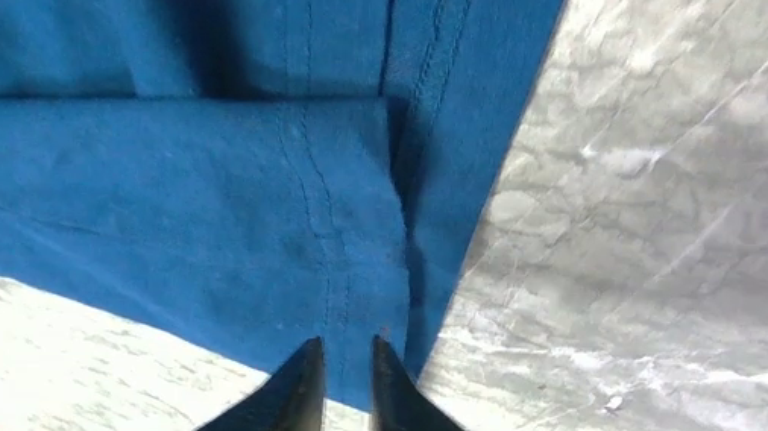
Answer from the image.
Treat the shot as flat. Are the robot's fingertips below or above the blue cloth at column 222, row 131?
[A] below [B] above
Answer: [A] below
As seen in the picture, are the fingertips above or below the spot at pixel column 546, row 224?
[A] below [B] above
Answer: [A] below
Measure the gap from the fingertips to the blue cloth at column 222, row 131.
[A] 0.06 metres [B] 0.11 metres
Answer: [A] 0.06 metres
